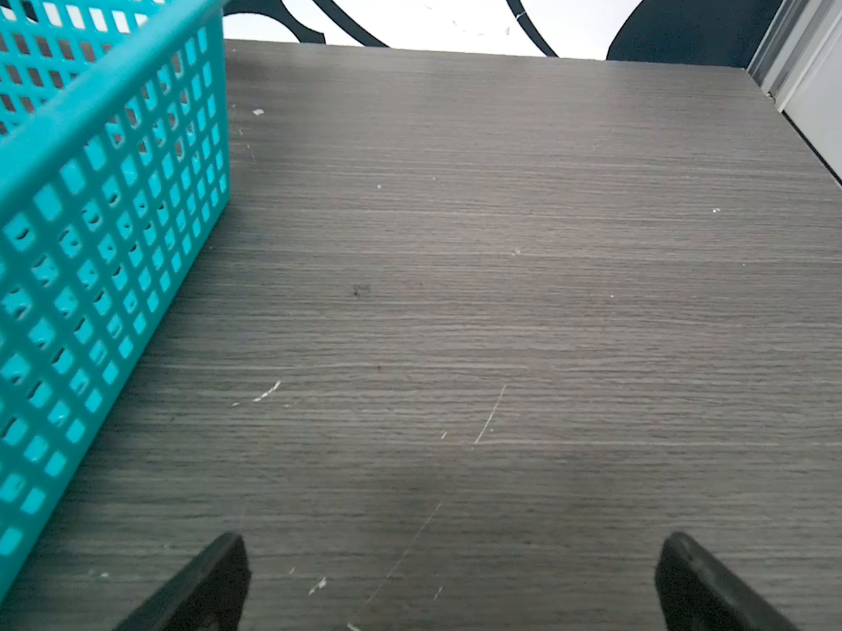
**the move, not forward, that aims the claw at the teal basket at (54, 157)? Tell me briefly.**
Shift it 98 mm left and 73 mm up.

**How far must I push the gripper forward so the fingertips line up with the teal basket? Tell me briefly.**
About 41 mm along the axis.

